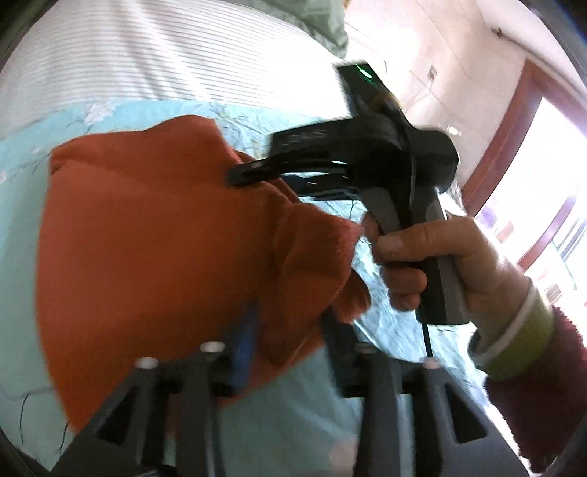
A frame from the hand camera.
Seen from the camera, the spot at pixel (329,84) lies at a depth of 49.1 cm.
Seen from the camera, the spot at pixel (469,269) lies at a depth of 9.2 cm.
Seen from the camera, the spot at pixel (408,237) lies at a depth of 9.9 cm.
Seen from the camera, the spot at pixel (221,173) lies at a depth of 14.8 cm.
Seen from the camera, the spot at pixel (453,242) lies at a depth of 9.2 cm.
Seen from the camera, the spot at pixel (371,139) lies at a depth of 7.6 cm.
